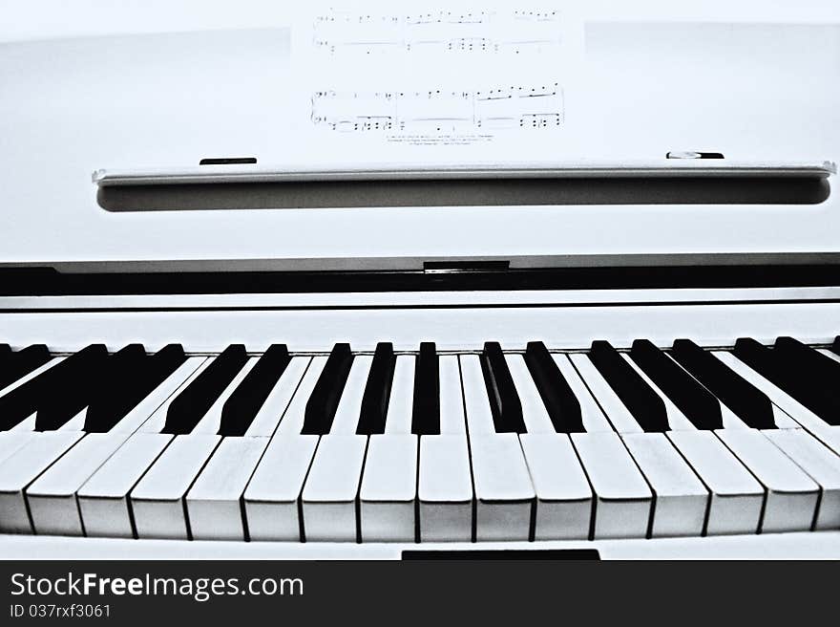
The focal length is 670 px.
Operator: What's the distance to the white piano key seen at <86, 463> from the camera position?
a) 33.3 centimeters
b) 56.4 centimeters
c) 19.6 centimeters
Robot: a) 33.3 centimeters
